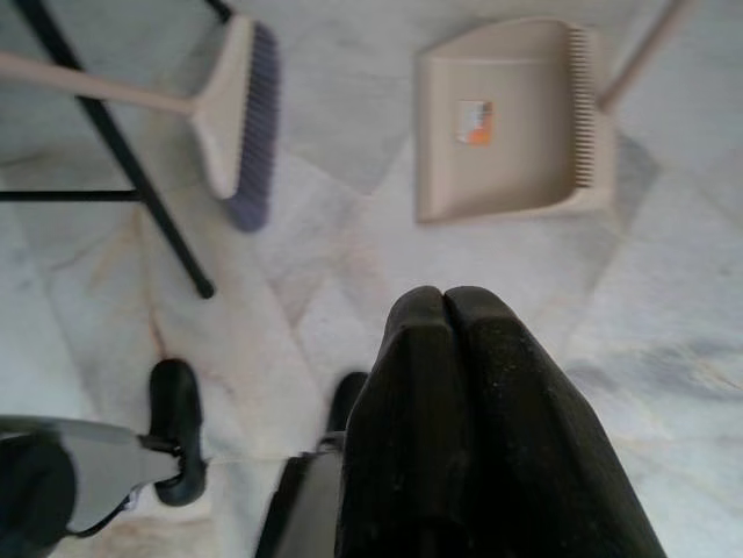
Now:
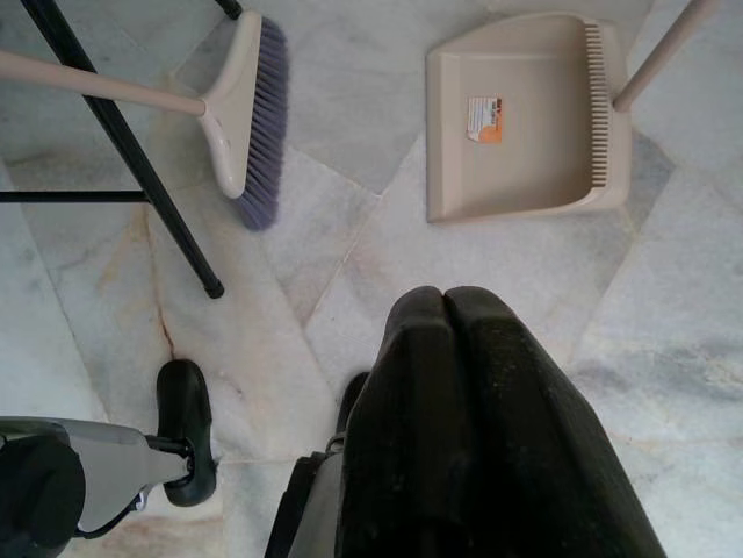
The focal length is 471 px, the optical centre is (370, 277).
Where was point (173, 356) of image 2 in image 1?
[165, 356]
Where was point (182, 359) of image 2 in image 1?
[174, 359]
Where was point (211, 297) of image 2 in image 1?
[203, 297]
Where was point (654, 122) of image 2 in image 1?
[639, 125]
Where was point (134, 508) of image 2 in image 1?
[124, 508]
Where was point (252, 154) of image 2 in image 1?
[243, 155]
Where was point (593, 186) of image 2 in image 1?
[578, 187]
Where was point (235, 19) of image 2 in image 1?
[226, 23]
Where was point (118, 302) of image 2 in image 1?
[110, 303]
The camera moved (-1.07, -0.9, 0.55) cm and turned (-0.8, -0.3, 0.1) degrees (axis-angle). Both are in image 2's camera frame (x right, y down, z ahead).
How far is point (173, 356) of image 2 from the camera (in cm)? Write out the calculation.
Same point in image 1: (165, 356)
Lens distortion: small
Corrected for the turn = (165, 356) rotated by (0.8, 0.3, -0.1) degrees = (169, 349)
Disparity in y = 349 - 356 = -7 px, too small to triangulate
Depth ~ 67.5 cm
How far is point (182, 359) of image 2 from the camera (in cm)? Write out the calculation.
Same point in image 1: (174, 359)
Lens distortion: small
Corrected for the turn = (174, 359) rotated by (0.8, 0.3, -0.1) degrees = (177, 352)
Disparity in y = 352 - 359 = -7 px, too small to triangulate
Depth ~ 66.4 cm
